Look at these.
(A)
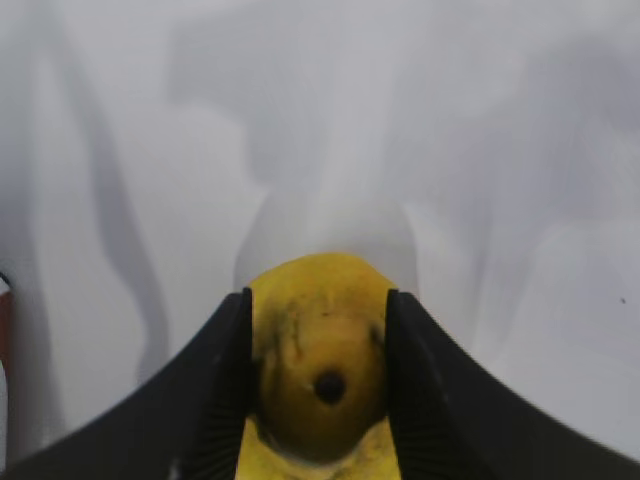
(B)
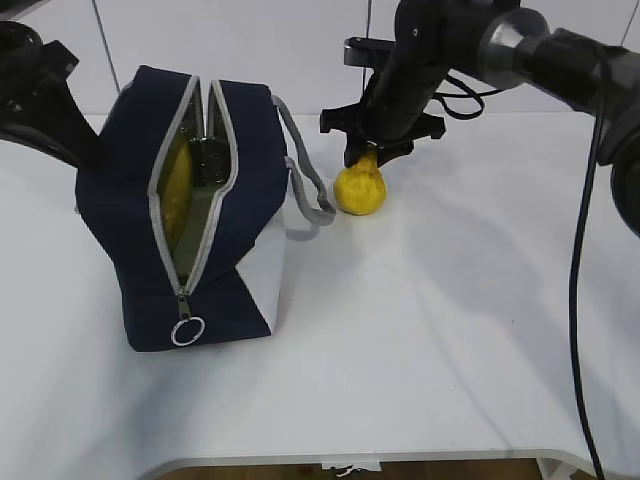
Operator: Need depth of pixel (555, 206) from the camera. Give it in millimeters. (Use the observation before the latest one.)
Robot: 173
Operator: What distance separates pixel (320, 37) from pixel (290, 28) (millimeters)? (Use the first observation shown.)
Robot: 12
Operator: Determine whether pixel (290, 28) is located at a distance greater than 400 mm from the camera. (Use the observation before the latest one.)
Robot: No
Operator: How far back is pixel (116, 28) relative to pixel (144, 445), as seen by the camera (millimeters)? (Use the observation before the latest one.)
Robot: 139
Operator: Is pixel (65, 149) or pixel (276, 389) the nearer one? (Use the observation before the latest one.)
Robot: pixel (276, 389)
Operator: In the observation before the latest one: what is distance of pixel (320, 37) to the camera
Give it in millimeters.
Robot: 188
